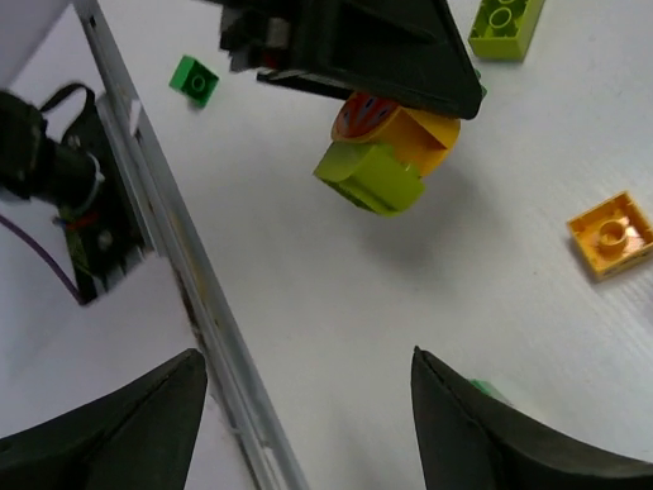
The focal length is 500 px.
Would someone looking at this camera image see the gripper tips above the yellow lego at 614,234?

no

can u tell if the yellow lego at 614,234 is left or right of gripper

right

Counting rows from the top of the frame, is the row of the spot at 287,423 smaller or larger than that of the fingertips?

larger

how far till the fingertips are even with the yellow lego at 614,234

4.2in

